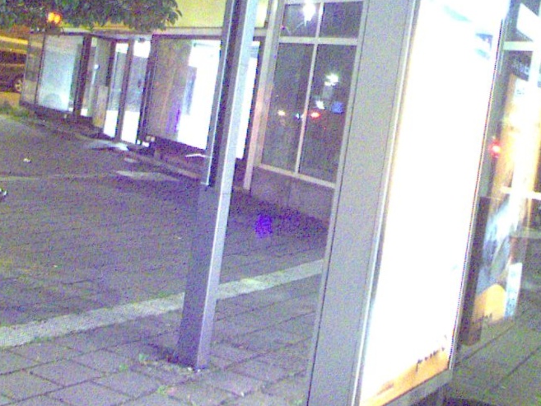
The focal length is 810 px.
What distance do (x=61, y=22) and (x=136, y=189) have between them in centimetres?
506

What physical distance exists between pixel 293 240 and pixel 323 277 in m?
1.77

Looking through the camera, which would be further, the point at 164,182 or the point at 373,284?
the point at 164,182

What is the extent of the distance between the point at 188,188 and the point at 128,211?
2.87m

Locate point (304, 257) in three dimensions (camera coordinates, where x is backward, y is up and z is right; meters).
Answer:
(-8.41, -0.53, 0.34)

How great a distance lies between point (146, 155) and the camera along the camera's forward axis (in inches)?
635

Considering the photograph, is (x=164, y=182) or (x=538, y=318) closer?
(x=538, y=318)

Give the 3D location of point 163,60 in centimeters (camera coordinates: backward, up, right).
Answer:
(-1559, 267, -208)

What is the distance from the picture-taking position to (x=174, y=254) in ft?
25.2

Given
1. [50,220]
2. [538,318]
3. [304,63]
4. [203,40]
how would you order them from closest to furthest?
[538,318] < [50,220] < [304,63] < [203,40]

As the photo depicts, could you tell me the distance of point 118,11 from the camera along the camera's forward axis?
5.82 metres

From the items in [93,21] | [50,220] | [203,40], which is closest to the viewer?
[93,21]

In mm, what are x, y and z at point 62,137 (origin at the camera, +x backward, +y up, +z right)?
(-18183, 1411, -4672)

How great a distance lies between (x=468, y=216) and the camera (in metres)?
4.07

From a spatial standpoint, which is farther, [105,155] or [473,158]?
[105,155]

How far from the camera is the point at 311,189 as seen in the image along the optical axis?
1122 cm

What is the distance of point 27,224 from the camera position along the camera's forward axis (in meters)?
8.18

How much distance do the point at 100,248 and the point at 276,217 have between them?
362 cm

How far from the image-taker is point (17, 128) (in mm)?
19033

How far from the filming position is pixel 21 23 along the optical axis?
6258mm

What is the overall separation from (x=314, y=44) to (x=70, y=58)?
12.5 metres

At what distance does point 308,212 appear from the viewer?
37.0 ft

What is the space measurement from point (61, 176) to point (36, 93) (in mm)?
15057
